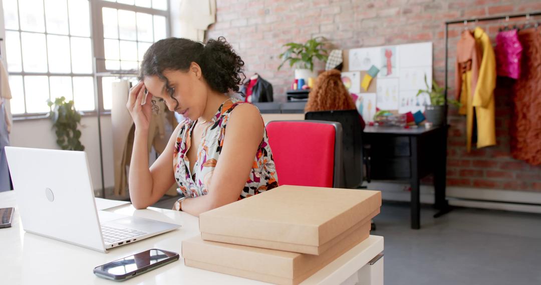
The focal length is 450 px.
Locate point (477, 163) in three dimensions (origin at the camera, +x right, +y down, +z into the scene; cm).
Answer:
(182, 19, 400)

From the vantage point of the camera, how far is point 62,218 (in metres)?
1.05

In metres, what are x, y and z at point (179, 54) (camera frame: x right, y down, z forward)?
(-0.29, -0.28, 1.44)

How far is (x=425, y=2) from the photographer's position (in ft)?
13.3

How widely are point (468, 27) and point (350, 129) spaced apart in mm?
1562

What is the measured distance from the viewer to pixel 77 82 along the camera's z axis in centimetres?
469

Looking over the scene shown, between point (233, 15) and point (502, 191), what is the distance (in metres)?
3.34

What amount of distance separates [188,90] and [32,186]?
55 cm

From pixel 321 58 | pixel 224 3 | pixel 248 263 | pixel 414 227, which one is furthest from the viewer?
pixel 224 3

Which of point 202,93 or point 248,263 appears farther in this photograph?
point 202,93

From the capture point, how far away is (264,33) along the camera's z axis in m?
5.01

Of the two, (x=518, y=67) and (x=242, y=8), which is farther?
(x=242, y=8)

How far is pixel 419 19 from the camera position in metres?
4.10

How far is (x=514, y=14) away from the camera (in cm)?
368

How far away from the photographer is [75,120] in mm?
4246

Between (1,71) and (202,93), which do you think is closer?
(202,93)

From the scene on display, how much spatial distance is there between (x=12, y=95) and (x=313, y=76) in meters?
2.72

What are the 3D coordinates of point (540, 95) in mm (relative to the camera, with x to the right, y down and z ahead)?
(2077, -364, 3496)

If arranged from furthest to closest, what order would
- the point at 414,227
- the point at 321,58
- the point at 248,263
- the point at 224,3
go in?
the point at 224,3
the point at 321,58
the point at 414,227
the point at 248,263

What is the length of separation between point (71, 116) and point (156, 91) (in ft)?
10.4

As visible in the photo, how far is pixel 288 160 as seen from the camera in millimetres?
1733

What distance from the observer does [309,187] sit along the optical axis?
105 cm

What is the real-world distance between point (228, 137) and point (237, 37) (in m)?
4.03
